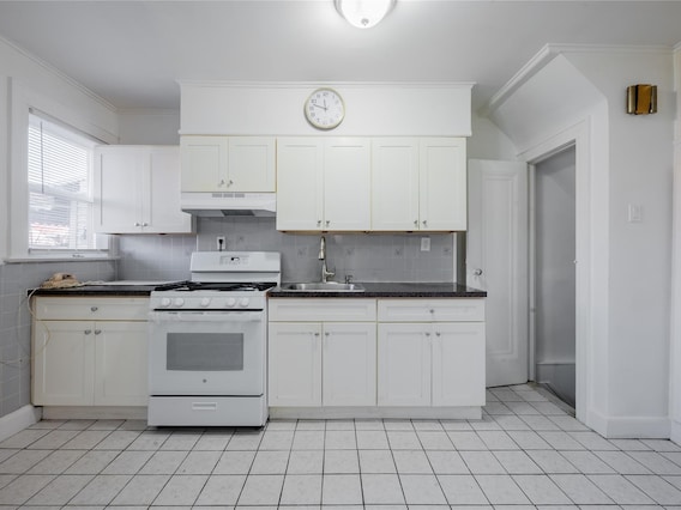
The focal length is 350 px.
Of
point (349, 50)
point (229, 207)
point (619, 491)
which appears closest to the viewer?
point (619, 491)

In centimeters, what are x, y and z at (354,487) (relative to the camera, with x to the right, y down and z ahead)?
(7, 118, 175)

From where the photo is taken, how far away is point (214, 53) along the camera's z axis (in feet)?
7.59

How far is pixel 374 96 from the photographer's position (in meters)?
2.70

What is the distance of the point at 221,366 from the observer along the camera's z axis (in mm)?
2299

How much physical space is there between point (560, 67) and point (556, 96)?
0.77ft

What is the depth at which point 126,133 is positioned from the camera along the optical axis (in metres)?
3.22

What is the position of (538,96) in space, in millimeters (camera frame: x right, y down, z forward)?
(1498, -1201, 2632)

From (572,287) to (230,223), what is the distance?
3.36 m

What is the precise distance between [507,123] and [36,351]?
13.6 feet

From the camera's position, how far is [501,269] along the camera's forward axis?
123 inches

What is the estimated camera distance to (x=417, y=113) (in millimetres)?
2714

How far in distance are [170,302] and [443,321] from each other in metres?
1.88

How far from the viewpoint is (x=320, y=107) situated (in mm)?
2686

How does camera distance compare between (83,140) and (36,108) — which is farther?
(83,140)

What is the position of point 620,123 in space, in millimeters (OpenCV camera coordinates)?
(1828, -858, 2283)

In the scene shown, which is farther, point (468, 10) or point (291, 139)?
point (291, 139)

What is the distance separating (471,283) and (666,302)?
4.10ft

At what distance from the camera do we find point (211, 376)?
2.30m

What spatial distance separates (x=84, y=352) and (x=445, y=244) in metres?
2.95

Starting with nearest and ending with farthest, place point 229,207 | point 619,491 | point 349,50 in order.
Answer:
point 619,491 < point 349,50 < point 229,207

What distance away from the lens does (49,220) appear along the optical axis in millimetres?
2619

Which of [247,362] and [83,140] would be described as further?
[83,140]
